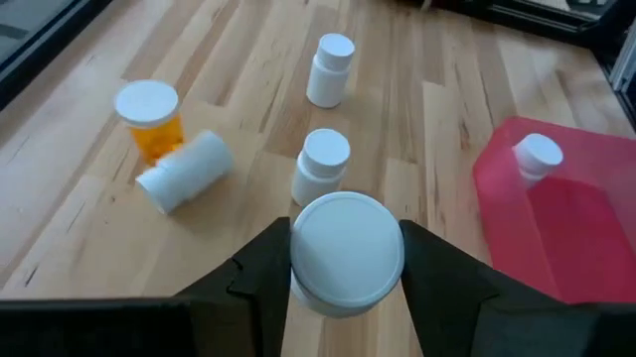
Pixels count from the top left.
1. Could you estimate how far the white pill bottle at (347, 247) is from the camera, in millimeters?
The z-distance from the camera to the white pill bottle at (347, 247) is 96 mm.
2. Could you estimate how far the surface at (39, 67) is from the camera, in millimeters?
The z-distance from the camera to the surface at (39, 67) is 318 mm.
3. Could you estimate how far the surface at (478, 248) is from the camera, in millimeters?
The z-distance from the camera to the surface at (478, 248) is 304 mm.
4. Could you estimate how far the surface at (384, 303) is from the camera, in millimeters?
The z-distance from the camera to the surface at (384, 303) is 260 mm.
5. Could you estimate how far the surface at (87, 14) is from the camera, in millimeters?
The z-distance from the camera to the surface at (87, 14) is 367 mm.
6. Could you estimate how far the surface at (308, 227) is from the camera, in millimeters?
The z-distance from the camera to the surface at (308, 227) is 98 mm.
